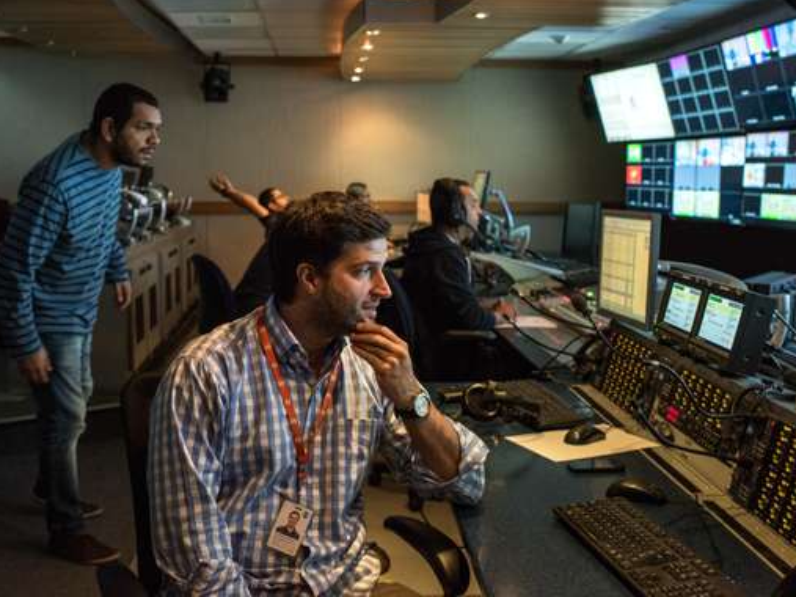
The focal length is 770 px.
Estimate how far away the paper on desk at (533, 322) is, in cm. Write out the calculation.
Edge pixels: (514, 322), (557, 324)
True size: about 17.7 cm
Size in pixels = sqrt((557 - 514)^2 + (324 - 322)^2) = 43 px
Depth = focal length * true size / size in pixels = 770 * 17.7 / 43 = 317.0 cm
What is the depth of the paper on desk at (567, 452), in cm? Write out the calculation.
Edge pixels: (504, 438), (657, 444)
True size: about 34.7 cm
Size in pixels = sqrt((657 - 504)^2 + (444 - 438)^2) = 153 px
Depth = focal length * true size / size in pixels = 770 * 34.7 / 153 = 174.6 cm
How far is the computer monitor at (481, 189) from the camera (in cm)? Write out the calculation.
Edge pixels: (487, 170), (481, 208)
True size: about 27.4 cm
Size in pixels = sqrt((487 - 481)^2 + (208 - 170)^2) = 38 px
Depth = focal length * true size / size in pixels = 770 * 27.4 / 38 = 555.2 cm
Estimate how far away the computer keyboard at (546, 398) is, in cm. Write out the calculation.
Edge pixels: (496, 382), (594, 417)
True size: about 25.9 cm
Size in pixels = sqrt((594 - 496)^2 + (417 - 382)^2) = 104 px
Depth = focal length * true size / size in pixels = 770 * 25.9 / 104 = 191.8 cm
